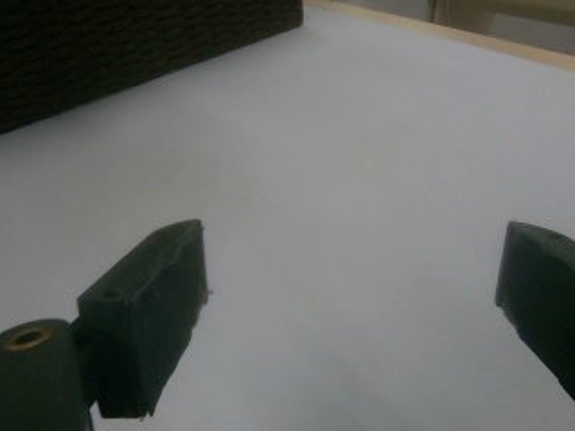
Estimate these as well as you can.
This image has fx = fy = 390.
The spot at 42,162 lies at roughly 33 centimeters from the camera.
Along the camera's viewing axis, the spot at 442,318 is 19 centimeters out.
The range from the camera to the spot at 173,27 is 41 centimeters.
